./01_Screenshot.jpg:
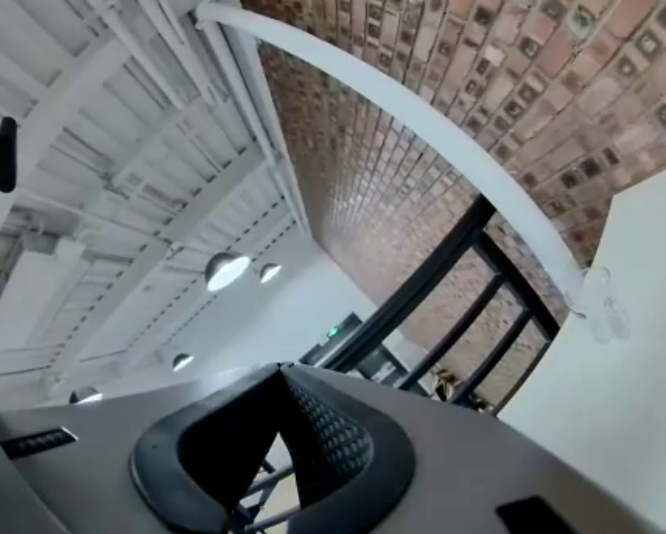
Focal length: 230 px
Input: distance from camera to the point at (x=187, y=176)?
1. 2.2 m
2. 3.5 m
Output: 1. 2.2 m
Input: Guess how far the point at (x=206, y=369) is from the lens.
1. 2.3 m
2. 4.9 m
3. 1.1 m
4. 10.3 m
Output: 2. 4.9 m
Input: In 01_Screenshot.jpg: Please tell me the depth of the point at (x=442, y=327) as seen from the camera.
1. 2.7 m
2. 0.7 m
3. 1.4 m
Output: 1. 2.7 m
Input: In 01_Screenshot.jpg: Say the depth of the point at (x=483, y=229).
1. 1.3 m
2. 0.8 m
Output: 2. 0.8 m
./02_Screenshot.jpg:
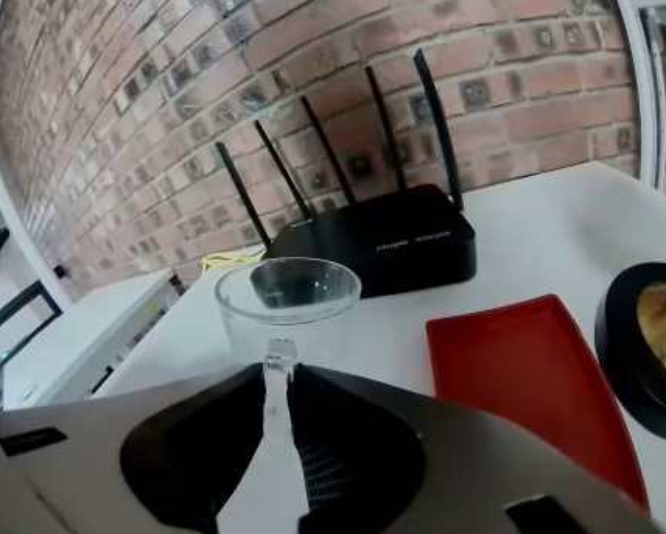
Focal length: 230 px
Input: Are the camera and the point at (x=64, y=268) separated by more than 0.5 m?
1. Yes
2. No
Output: 1. Yes
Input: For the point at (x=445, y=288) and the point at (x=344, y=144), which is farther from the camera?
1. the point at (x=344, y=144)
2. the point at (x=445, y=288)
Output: 1. the point at (x=344, y=144)
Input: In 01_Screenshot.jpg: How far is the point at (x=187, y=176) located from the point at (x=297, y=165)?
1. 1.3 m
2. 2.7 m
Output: 1. 1.3 m
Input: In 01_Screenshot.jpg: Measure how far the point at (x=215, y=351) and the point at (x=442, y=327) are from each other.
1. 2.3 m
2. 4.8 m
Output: 2. 4.8 m
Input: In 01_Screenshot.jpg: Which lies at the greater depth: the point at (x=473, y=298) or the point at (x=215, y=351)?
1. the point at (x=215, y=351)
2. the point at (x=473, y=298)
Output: 1. the point at (x=215, y=351)
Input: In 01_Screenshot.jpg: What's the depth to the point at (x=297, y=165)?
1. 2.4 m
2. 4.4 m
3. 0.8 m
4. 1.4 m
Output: 1. 2.4 m
